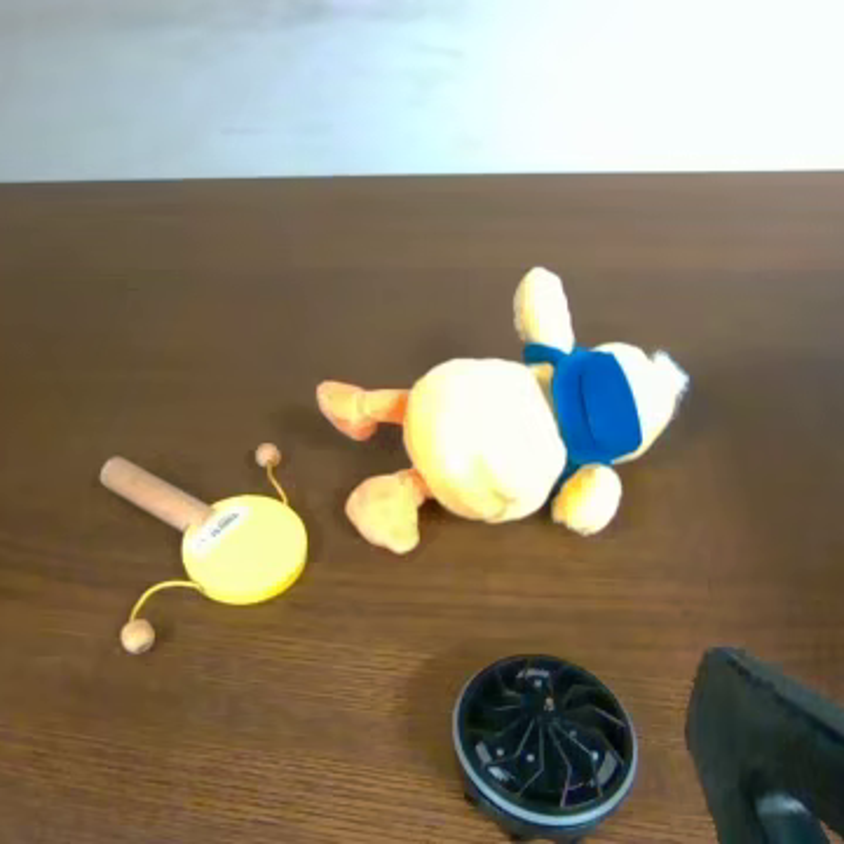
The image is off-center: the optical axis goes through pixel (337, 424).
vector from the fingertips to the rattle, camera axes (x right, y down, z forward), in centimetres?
(-3.5, 0.9, 21.3)

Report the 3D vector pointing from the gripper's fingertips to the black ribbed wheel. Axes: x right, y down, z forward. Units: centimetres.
(6.1, 5.5, 12.2)

